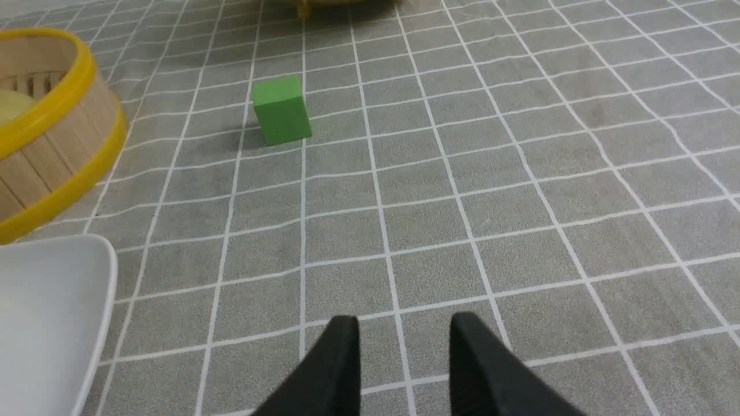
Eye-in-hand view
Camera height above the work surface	21.6 cm.
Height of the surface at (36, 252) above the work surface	2.1 cm.
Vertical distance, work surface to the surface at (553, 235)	0.0 cm.
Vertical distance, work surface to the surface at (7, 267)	1.5 cm.
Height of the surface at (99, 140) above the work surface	2.0 cm.
